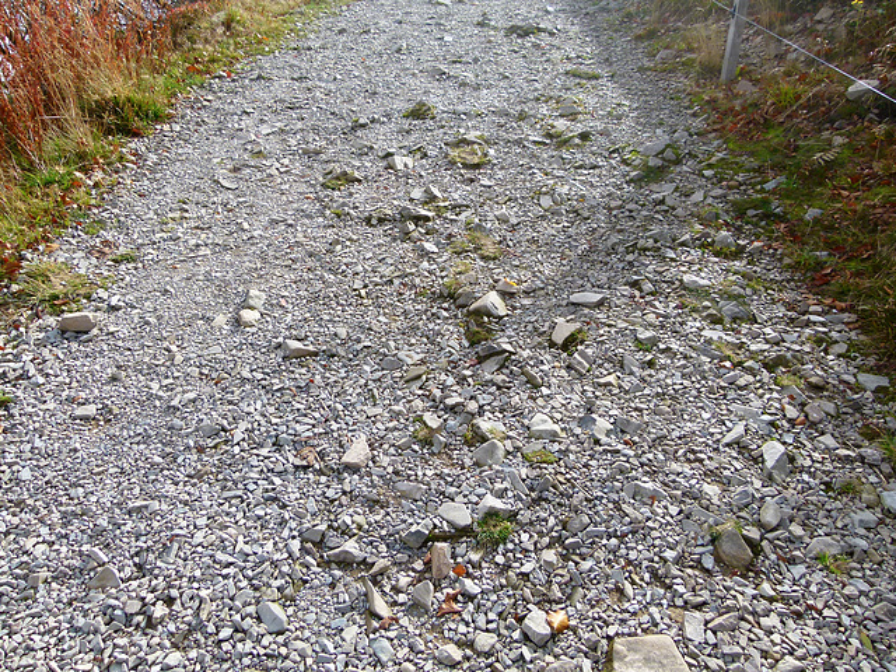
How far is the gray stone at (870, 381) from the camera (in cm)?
414.8
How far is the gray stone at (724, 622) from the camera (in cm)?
300.0
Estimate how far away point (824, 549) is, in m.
3.314
